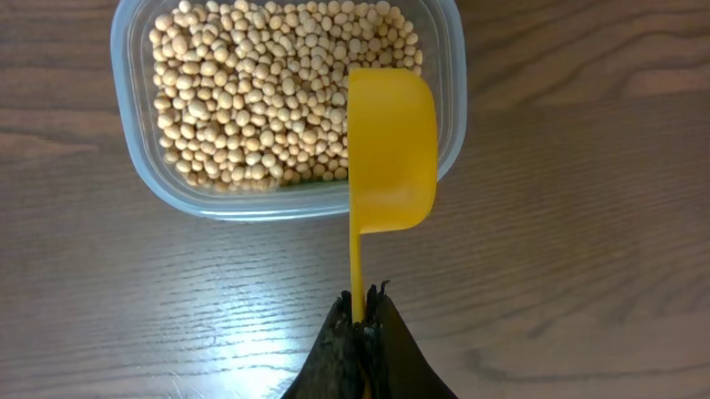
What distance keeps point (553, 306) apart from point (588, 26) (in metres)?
0.21

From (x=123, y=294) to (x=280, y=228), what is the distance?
0.12m

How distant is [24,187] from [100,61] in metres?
0.09

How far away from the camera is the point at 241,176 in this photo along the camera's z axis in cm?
17.9

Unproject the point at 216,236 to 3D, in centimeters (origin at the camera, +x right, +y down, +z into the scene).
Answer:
(-9.1, 2.6, 24.3)

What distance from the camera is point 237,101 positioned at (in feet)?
0.57

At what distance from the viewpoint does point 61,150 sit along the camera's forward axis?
0.22m

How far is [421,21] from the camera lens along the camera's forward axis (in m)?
0.18

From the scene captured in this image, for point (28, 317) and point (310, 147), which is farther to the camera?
point (28, 317)

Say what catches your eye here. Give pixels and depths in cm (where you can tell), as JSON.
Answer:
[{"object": "clear tub", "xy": [200, 122]}, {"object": "beans", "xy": [256, 100], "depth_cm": 17.8}, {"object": "yellow scoop", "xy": [391, 149], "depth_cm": 10.4}]

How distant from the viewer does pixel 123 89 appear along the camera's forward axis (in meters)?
0.16

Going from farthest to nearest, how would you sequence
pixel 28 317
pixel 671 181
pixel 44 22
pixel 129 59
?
pixel 671 181
pixel 28 317
pixel 44 22
pixel 129 59

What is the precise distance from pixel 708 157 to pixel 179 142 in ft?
1.21

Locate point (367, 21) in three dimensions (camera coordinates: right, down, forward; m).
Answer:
(0.008, -0.089, 0.180)

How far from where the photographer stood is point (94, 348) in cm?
24.6

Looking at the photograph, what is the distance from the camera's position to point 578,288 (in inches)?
10.98

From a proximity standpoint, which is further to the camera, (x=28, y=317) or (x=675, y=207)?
(x=675, y=207)

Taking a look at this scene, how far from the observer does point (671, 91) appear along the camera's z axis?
26.1cm
